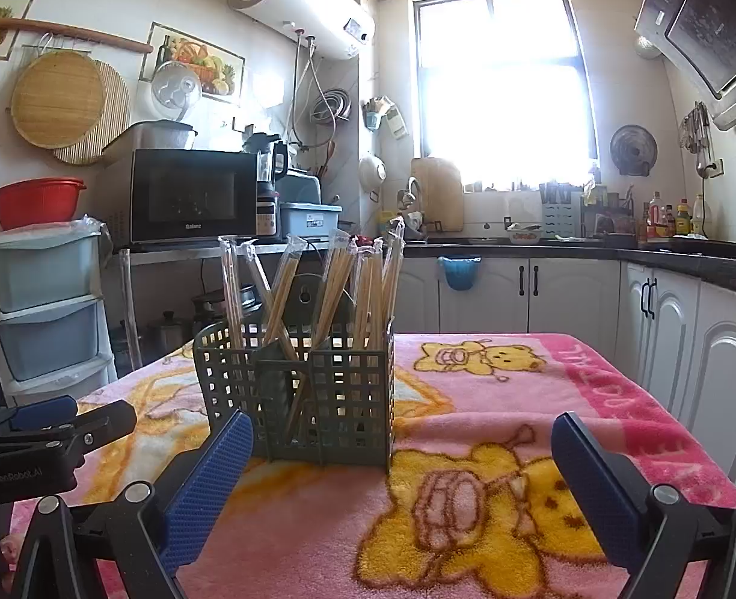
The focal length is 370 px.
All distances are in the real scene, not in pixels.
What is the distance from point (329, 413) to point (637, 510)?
0.259 m

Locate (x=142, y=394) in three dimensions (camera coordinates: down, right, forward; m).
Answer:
(0.136, -0.341, 0.466)

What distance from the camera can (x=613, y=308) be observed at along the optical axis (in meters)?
1.303

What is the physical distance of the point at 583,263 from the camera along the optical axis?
1.349m

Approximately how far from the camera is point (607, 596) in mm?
119

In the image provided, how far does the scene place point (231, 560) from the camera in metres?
0.181

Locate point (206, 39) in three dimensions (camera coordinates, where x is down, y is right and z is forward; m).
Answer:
(-1.193, -0.773, 1.268)

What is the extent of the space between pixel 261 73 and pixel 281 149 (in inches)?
27.52

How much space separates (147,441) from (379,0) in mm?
3007

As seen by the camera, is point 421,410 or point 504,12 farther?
point 504,12

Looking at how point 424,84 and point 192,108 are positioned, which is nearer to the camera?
point 192,108

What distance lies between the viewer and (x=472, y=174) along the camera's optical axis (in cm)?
213.0

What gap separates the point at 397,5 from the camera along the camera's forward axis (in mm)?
2087

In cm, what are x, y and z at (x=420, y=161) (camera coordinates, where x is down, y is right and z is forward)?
(-85.2, 31.2, 215.4)

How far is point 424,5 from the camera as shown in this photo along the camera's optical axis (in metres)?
2.114

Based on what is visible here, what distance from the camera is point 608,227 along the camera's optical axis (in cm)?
160.6

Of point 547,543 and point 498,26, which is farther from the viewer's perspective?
point 498,26

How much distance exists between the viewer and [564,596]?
0.130m

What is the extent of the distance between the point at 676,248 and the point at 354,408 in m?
1.104

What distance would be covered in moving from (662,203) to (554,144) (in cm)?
80.0

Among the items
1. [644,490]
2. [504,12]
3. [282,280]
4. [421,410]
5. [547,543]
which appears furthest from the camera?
[504,12]

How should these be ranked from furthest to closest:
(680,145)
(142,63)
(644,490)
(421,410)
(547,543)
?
(680,145) → (142,63) → (421,410) → (547,543) → (644,490)

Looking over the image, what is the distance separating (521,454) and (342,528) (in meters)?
0.173
